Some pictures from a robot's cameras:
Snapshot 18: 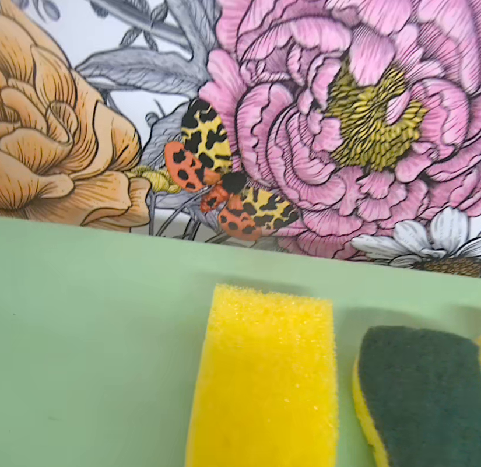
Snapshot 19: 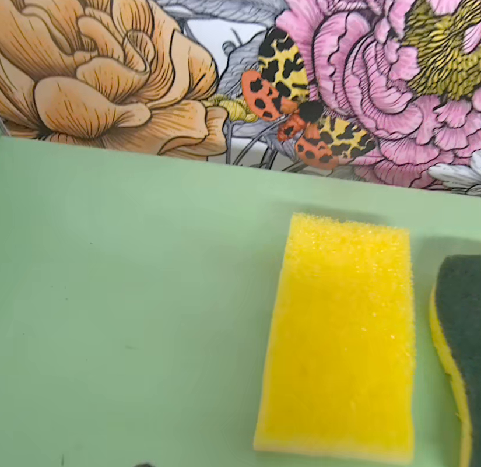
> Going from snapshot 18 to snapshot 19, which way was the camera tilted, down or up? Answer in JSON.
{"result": "down"}
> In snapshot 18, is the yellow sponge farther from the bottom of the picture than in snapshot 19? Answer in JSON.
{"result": "no"}
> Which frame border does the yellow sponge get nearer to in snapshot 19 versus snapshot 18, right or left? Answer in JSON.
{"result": "right"}
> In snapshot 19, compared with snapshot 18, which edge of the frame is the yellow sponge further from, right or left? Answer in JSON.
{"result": "left"}
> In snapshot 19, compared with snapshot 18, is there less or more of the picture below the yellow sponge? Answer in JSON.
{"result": "more"}
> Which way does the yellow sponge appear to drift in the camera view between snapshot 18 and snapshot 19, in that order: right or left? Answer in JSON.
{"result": "right"}
